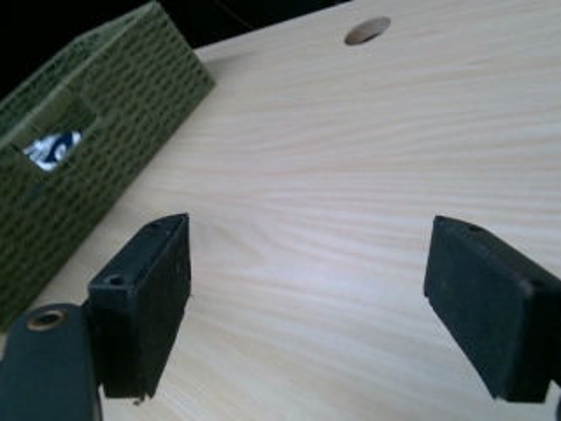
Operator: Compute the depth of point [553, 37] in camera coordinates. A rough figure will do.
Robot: 26 centimeters.
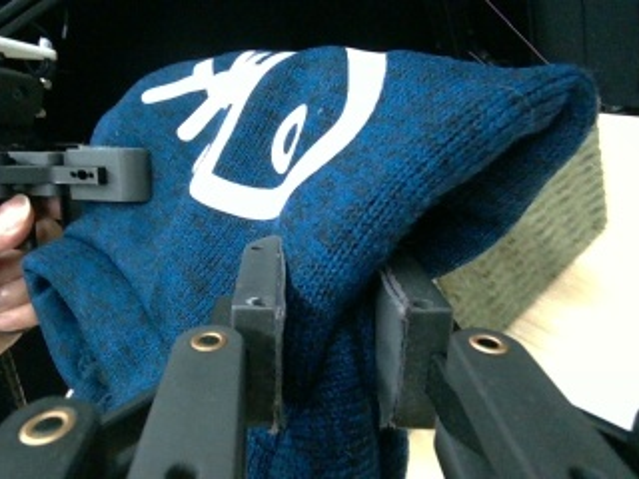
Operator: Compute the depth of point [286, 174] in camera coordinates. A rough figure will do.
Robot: 11 centimeters.
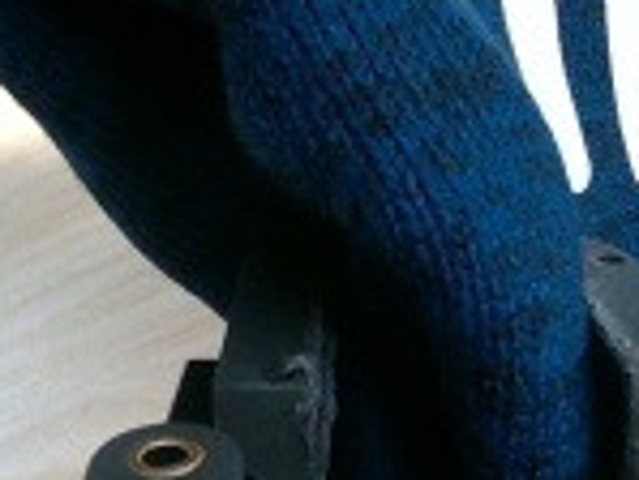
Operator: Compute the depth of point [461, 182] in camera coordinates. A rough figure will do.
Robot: 8 centimeters.
